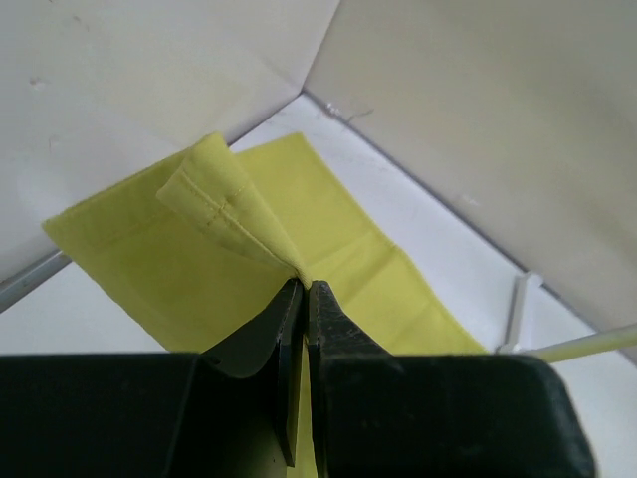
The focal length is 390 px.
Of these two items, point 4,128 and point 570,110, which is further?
point 570,110

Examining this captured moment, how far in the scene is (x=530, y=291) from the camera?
67.4 centimetres

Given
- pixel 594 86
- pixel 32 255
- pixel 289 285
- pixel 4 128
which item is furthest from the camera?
pixel 594 86

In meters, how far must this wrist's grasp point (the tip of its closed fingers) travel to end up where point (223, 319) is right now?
0.040

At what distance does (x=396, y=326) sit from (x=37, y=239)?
0.435m

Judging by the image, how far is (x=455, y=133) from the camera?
0.634 m

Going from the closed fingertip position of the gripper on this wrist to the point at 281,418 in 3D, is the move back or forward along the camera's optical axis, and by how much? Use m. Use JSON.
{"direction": "back", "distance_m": 0.070}

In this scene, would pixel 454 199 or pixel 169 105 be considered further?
pixel 454 199

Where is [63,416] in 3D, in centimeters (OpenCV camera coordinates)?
(-2.0, 1.4, 3.0)

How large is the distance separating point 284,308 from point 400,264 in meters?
0.506

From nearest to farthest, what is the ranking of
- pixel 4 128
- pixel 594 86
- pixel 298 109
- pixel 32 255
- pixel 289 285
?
pixel 289 285 → pixel 4 128 → pixel 32 255 → pixel 594 86 → pixel 298 109

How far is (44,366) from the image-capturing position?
0.109ft

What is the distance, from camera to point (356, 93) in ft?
2.169

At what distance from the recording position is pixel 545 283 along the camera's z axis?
74.8cm

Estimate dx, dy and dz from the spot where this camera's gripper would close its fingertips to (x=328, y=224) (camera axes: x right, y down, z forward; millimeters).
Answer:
(17, -46, 433)

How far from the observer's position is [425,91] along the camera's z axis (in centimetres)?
60.8

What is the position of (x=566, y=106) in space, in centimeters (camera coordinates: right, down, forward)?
(34.3, -19.4, 53.8)

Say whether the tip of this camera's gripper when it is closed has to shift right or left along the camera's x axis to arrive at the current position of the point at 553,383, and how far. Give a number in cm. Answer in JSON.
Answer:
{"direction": "right", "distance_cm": 2.5}

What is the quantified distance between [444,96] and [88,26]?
1.622ft

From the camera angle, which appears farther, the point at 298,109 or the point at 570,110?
the point at 298,109

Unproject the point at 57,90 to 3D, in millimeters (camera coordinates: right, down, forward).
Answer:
(-191, -112, 279)

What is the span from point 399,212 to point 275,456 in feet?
1.997

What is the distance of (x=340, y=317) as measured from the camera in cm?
10.2

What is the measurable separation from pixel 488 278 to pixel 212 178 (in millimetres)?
643

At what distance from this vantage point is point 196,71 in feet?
1.324

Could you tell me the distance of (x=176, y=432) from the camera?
33 millimetres

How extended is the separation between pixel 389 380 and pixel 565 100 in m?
0.638
